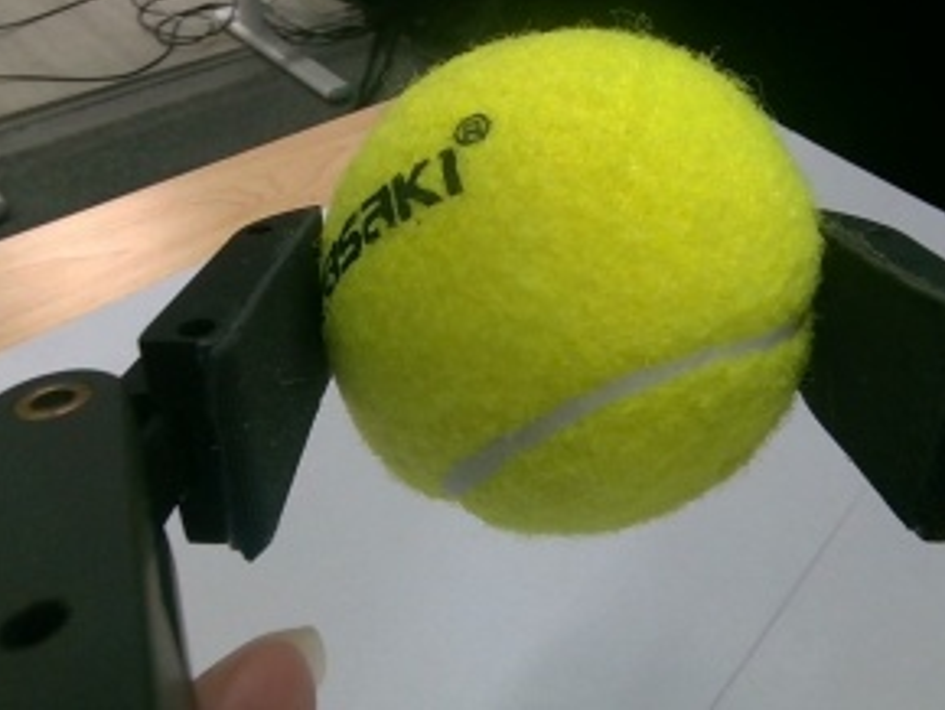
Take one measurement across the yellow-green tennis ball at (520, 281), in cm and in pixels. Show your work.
Real size ~ 5.3 cm
Edges: (324, 281), (816, 281)
Size in pixels = 816 - 324 = 492 px
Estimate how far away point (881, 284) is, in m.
0.084
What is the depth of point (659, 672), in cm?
24.7
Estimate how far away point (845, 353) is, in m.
0.091
